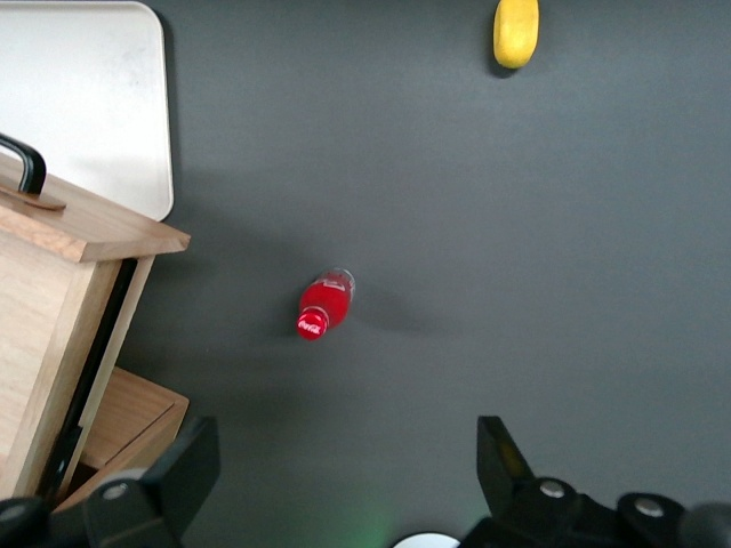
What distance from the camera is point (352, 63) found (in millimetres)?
545

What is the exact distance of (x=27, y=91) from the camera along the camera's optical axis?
1.837 ft

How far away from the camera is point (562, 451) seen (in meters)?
0.62

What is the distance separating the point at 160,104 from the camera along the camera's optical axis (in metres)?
0.56

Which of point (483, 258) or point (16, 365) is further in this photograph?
point (483, 258)

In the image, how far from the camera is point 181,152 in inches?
22.44

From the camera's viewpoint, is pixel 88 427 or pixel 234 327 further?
pixel 234 327

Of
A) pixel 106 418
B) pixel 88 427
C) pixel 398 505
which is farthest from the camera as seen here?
pixel 398 505

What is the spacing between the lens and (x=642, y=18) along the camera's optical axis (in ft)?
1.73

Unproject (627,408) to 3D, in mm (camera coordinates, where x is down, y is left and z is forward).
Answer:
(187, -360, 611)

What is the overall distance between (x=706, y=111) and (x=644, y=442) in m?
0.45

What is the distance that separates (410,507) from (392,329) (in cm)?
27.2

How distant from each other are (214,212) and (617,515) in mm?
569

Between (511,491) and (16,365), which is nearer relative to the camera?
(511,491)

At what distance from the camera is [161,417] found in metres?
0.57

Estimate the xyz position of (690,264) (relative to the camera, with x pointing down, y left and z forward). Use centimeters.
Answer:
(-1.4, -42.3, 57.6)

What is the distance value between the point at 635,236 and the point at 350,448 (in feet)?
1.58

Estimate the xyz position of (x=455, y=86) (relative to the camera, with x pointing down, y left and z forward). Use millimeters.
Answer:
(-235, -105, 546)

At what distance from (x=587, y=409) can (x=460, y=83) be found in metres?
0.47

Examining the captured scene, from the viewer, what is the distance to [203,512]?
65.0 cm

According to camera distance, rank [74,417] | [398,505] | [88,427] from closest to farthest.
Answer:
[74,417]
[88,427]
[398,505]

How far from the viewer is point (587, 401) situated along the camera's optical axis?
0.61m

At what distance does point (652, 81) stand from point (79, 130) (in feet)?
2.40
